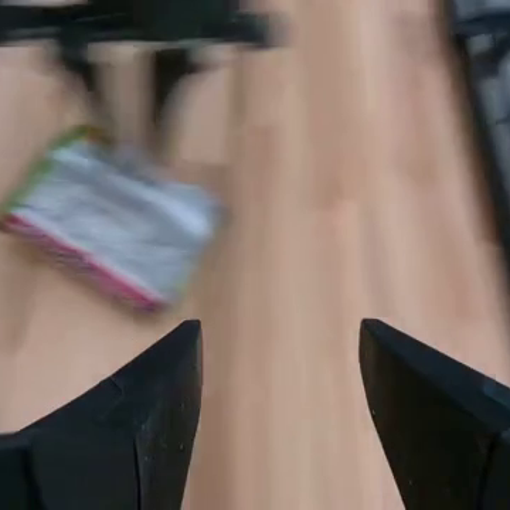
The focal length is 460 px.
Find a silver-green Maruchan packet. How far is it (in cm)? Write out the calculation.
Position in the image: (122, 221)
Edge pixels: (77, 272), (141, 158)
Apparent size = sqrt((141 - 77)**2 + (272 - 158)**2) = 131 px
Actual size ~ 9.0 cm
Depth = focal length * actual size / apparent size = 460 * 9.0 / 131 = 31.6 cm
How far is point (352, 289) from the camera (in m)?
0.370
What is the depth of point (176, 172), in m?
0.377
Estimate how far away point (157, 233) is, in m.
0.323
